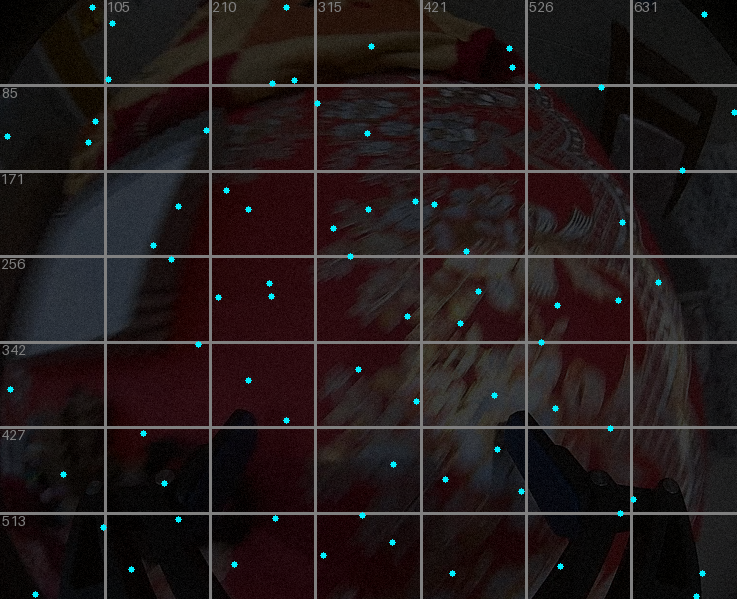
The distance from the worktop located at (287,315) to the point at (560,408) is 14.0 cm.
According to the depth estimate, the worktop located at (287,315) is 14.5 cm from the camera.
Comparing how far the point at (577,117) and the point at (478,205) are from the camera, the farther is the point at (577,117).
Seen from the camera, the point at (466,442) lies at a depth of 10.9 cm.
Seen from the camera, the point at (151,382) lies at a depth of 13.8 cm.
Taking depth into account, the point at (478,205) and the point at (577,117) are 22.0 cm apart.
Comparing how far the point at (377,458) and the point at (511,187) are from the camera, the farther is the point at (511,187).
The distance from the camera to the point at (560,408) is 10.8 cm.
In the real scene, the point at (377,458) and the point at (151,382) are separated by 13.9 cm, point to point.
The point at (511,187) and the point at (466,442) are 15.6 cm apart.
